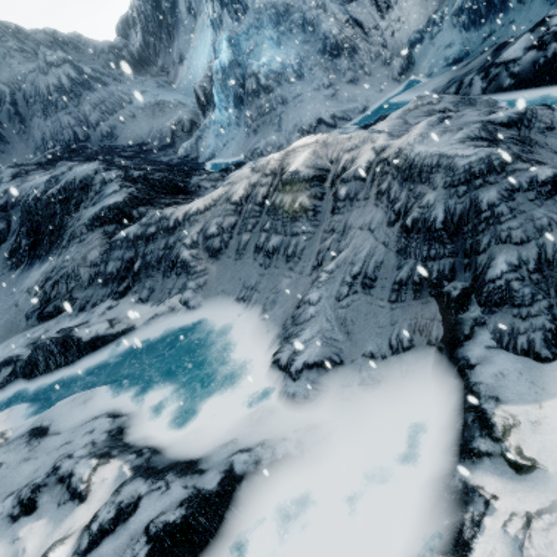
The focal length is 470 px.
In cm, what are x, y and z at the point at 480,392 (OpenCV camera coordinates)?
(206, 115, 459)

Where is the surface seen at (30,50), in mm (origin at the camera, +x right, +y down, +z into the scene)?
(-16658, -15775, 34762)

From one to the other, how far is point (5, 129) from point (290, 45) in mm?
21081

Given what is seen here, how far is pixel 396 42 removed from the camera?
18426 mm

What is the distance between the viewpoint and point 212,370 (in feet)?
26.7

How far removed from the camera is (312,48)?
62.0ft

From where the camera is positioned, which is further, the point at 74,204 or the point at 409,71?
the point at 409,71

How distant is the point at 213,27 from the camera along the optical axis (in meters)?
30.3

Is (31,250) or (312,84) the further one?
(312,84)

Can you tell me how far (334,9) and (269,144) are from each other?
268 inches

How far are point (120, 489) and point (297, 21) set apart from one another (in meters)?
18.7

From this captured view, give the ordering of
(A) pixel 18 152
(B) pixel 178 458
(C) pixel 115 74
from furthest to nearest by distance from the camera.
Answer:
1. (C) pixel 115 74
2. (A) pixel 18 152
3. (B) pixel 178 458

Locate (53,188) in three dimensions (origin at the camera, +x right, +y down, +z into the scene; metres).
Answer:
(-6.98, -2.95, 16.32)

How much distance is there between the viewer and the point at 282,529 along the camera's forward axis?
503 centimetres

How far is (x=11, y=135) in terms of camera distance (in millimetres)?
31464

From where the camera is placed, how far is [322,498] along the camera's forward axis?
5.02 m

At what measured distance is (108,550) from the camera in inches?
209

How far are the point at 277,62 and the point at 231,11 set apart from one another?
11471mm

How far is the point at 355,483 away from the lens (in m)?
4.93

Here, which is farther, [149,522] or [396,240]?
[396,240]

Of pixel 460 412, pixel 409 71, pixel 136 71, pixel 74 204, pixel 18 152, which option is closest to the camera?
pixel 460 412

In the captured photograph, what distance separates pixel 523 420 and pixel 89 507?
5.08m

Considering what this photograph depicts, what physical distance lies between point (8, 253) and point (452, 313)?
16.1 metres
